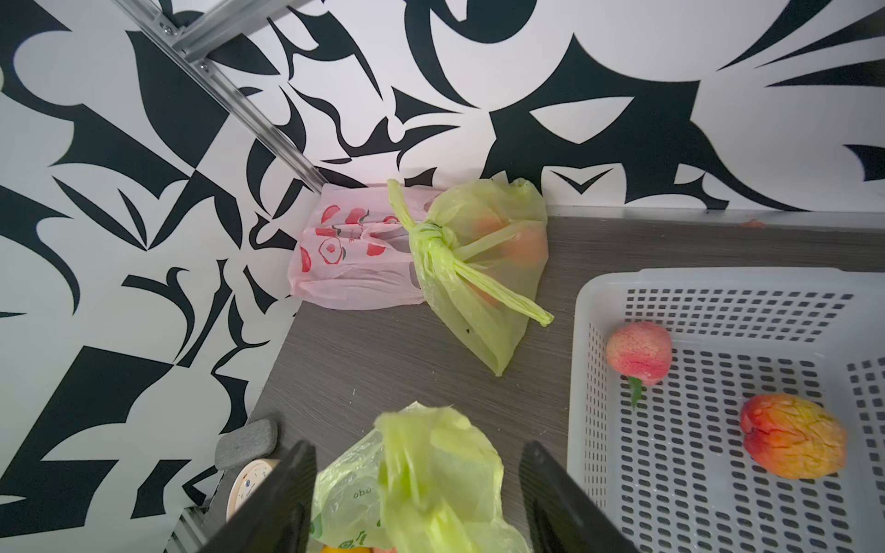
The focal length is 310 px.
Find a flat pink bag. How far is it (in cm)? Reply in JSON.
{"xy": [353, 254], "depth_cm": 65.4}
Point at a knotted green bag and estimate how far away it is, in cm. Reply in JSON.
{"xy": [478, 268], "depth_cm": 39.0}
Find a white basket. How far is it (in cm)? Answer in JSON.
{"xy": [579, 383], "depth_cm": 31.4}
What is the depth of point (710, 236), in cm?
40.4
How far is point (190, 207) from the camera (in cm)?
58.3
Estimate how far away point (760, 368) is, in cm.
33.5
